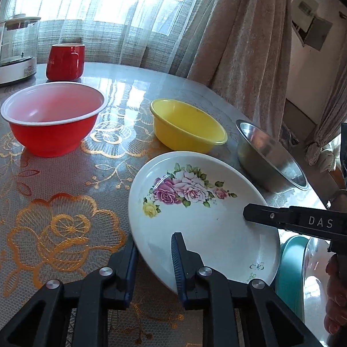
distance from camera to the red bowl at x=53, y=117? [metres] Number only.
0.174

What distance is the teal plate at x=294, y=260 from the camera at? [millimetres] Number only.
174

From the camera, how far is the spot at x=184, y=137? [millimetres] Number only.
205

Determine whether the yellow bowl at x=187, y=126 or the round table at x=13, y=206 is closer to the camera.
round table

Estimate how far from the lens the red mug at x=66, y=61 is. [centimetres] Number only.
25.7

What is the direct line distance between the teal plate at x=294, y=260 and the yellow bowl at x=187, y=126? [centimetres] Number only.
26.1

